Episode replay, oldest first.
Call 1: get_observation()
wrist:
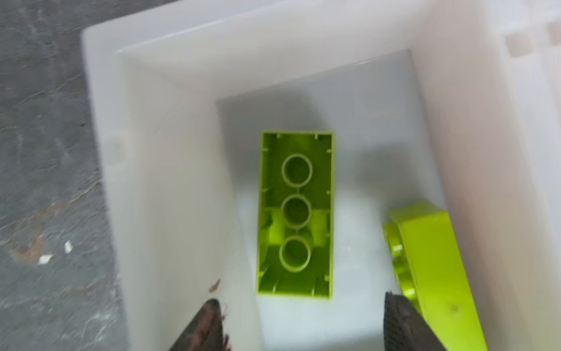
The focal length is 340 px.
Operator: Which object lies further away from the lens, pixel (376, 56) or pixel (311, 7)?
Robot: Pixel (376, 56).
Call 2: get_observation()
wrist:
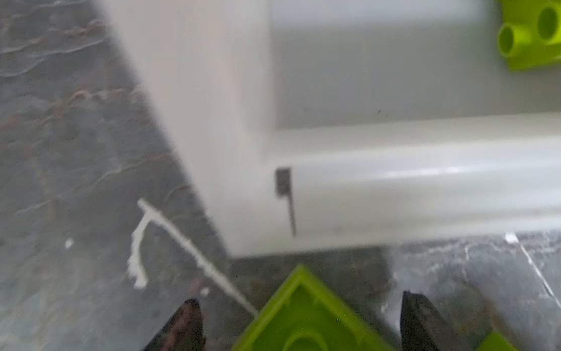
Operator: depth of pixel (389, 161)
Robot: 0.062 m.
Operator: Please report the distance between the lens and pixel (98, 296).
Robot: 0.115 m.
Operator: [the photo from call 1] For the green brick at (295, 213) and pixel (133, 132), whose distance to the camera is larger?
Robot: The green brick at (295, 213).
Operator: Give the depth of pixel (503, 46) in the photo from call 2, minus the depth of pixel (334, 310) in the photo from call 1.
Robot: -0.073 m.
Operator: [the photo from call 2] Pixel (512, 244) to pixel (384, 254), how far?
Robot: 0.042 m.
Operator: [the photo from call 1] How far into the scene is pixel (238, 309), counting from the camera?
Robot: 0.149 m.
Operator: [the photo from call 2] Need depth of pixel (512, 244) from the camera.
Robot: 0.107 m.
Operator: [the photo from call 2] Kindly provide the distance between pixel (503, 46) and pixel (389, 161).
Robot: 0.064 m.
